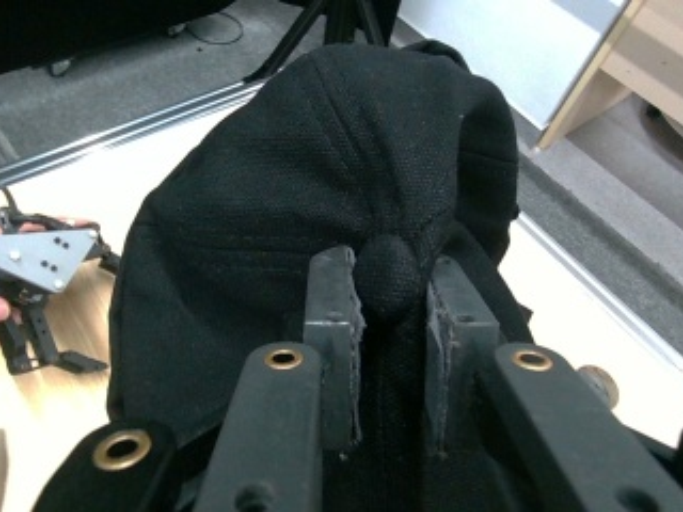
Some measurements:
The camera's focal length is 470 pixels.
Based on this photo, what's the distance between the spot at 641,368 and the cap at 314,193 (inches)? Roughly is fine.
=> 21 in
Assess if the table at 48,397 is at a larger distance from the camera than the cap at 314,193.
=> Yes
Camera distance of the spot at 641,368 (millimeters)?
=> 502 mm
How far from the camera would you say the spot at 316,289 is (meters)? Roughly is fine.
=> 0.09 m
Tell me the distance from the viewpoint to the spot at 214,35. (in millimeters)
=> 1654 mm
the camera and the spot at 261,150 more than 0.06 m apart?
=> Yes
